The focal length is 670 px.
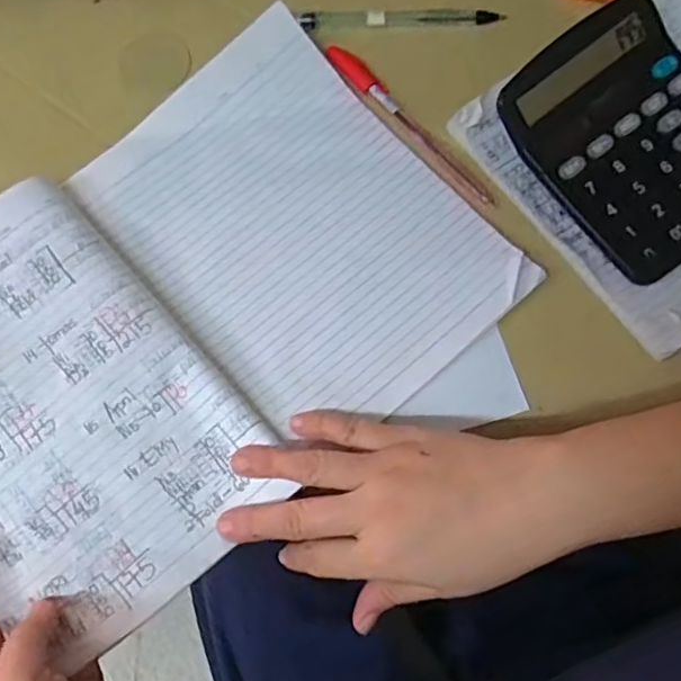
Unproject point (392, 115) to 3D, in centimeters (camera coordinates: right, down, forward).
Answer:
(3.3, -14.5, 44.1)

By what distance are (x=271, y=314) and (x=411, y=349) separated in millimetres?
87

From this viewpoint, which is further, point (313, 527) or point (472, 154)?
point (472, 154)

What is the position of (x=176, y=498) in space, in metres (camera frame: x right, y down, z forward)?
(-0.092, 0.088, 0.367)

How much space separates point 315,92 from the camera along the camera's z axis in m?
0.44

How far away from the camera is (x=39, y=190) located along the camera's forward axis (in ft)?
1.32

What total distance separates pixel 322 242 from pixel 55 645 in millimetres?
272

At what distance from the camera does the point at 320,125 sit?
0.43 m

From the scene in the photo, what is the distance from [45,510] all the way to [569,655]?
0.31m

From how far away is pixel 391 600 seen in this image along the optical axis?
1.140 ft

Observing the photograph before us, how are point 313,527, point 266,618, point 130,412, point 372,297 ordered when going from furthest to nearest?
1. point 266,618
2. point 372,297
3. point 130,412
4. point 313,527

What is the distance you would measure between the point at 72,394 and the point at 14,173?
0.586 feet

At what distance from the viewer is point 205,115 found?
1.426 ft

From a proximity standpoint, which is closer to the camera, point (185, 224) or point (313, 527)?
point (313, 527)

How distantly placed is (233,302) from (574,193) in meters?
0.21

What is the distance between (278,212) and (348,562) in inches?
8.60

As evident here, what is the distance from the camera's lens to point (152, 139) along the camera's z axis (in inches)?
17.12

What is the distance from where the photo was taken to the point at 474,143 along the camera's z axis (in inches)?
16.88

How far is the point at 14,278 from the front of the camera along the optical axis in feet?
1.28

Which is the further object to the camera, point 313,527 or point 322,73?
point 322,73

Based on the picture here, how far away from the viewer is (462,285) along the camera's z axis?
0.41 m

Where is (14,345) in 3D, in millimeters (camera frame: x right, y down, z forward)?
(-188, 3, 380)

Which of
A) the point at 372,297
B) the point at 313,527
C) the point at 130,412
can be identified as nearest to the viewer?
the point at 313,527
